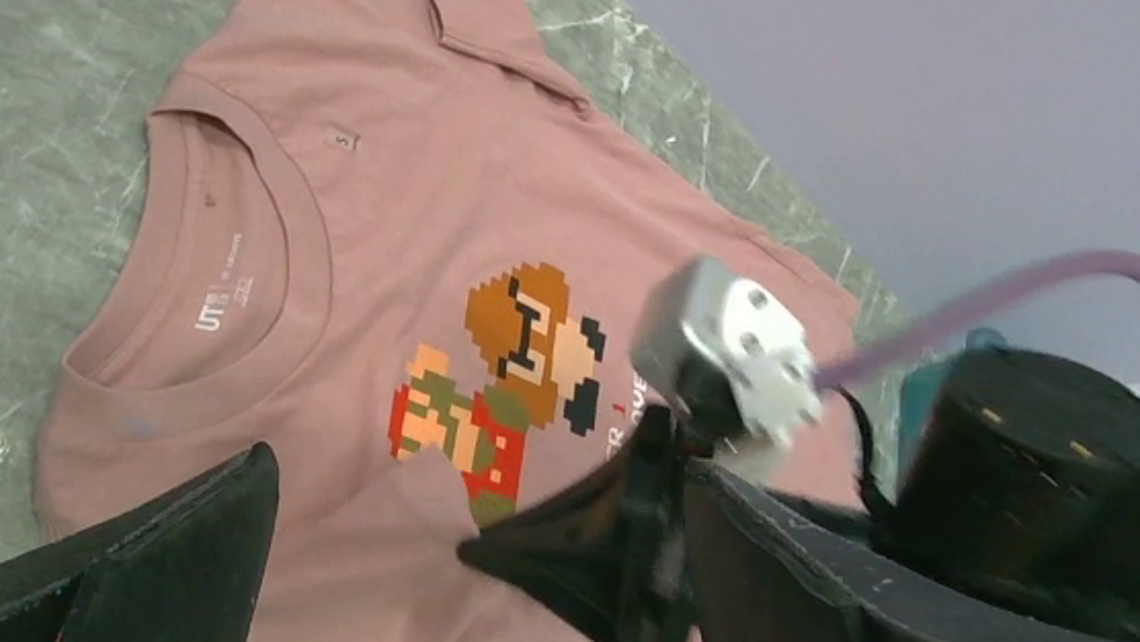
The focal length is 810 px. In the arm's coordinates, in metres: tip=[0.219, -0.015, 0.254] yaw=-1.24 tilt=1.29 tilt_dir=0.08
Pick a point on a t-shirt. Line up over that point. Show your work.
T-shirt: at (400, 249)
Going straight down, the gripper lands at: (109, 554)
Error right in the image: about 0.125 m
Error up in the image: about 0.177 m
Image right, in the arm's axes = (cos(yaw), sin(yaw)) = (cos(-1.24), sin(-1.24)) = (0.325, -0.946)
Image up, in the arm's axes = (-sin(yaw), cos(yaw)) = (0.946, 0.325)
Move = error right * image right + error up * image up = 0.125 * (0.325, -0.946) + 0.177 * (0.946, 0.325) = (0.208, -0.061) m
Target = tip + move = (0.219, -0.015) + (0.208, -0.061) = (0.427, -0.076) m
Length of the move = sqrt(0.208^2 + (-0.061)^2) = 0.217 m
Already lined up (within 0.02 m)? 0.217 >= 0.02, so no
